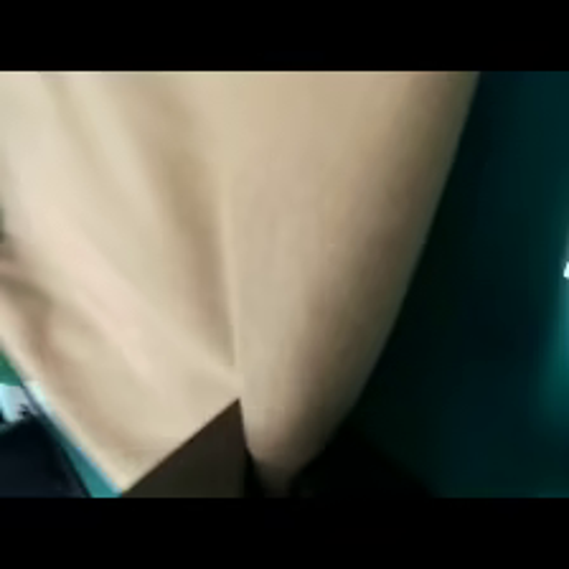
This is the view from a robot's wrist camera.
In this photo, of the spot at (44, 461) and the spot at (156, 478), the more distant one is the spot at (44, 461).
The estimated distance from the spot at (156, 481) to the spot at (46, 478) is 0.481 m.
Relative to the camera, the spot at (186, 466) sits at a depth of 0.116 m.
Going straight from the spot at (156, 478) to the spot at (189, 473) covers 0.006 m.
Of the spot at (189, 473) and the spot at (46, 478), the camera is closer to the spot at (189, 473).
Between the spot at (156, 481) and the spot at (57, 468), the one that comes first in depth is the spot at (156, 481).
